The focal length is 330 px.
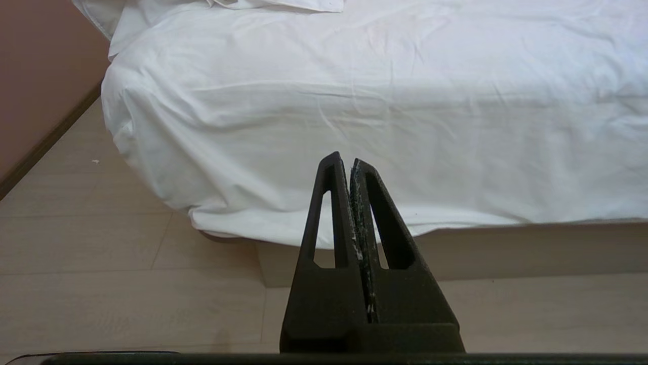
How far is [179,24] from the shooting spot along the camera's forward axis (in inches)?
20.16

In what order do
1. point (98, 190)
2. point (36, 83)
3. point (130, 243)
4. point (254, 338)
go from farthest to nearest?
point (36, 83) → point (98, 190) → point (130, 243) → point (254, 338)

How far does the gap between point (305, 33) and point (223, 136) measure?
191mm

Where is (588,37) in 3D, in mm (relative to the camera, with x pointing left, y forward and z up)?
(-377, 464, 211)

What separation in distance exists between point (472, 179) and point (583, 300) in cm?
55.2

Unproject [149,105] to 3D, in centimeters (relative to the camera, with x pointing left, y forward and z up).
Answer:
(23.0, 42.9, 10.5)

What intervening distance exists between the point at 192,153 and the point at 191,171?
0.039 m

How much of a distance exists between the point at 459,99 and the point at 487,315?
1.835 feet

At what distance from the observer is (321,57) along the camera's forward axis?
1.442 ft

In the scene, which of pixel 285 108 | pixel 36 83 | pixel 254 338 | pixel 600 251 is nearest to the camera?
pixel 285 108

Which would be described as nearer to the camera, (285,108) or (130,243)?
(285,108)

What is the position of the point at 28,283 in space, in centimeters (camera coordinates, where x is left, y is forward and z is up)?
(73.6, 81.6, -24.5)

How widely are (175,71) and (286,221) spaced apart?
0.896 ft

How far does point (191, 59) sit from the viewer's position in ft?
1.464

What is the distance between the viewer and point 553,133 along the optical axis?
452 mm

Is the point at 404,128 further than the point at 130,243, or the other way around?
the point at 130,243

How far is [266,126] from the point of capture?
45.4 centimetres

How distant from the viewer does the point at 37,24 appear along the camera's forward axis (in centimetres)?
118.2

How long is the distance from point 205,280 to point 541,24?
85.5 centimetres

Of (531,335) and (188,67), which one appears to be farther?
(531,335)

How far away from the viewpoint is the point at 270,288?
0.796 m

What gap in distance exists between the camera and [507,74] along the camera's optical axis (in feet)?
1.397

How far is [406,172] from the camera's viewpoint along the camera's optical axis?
0.502 metres
